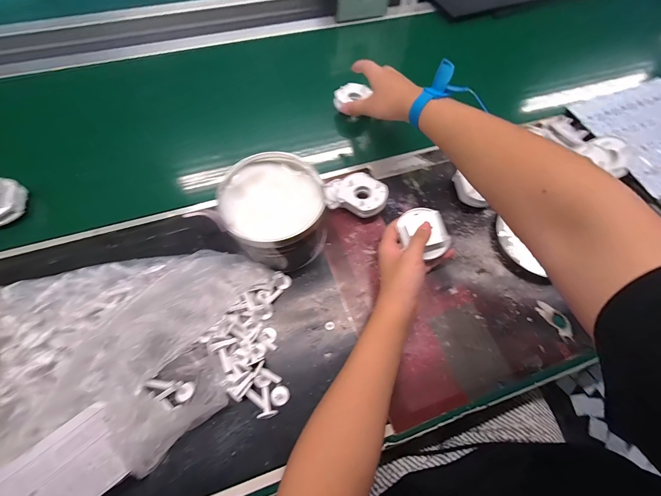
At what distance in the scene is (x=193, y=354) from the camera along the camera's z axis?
1.194 ft

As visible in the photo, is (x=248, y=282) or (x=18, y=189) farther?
(x=18, y=189)

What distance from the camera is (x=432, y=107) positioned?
1.167ft

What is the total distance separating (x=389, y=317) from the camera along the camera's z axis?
325mm

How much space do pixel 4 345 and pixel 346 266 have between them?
1.304 feet

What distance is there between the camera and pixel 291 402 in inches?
13.73

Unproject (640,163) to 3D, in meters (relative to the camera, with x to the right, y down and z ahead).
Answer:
(0.531, -0.145, 0.502)

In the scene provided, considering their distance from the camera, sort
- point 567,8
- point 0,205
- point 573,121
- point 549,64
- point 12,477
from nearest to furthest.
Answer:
1. point 12,477
2. point 0,205
3. point 573,121
4. point 567,8
5. point 549,64

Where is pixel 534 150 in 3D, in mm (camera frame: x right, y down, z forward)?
(193, -92, 277)

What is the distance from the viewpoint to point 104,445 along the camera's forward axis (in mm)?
297

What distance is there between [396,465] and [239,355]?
330mm

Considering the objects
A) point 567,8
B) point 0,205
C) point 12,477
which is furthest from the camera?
point 567,8

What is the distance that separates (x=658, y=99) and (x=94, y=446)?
1.054 metres

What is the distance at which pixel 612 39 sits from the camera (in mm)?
803

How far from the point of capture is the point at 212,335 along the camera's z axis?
36.9 cm

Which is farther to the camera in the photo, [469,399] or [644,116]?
[644,116]

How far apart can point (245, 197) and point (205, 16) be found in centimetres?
64.8

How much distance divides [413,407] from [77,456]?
1.157 ft

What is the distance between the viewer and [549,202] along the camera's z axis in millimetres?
254

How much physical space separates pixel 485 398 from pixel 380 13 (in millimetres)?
794

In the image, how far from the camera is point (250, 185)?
373 mm

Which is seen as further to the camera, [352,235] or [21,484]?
[352,235]

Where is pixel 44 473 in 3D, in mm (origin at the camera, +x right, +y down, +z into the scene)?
(-265, 209, 272)
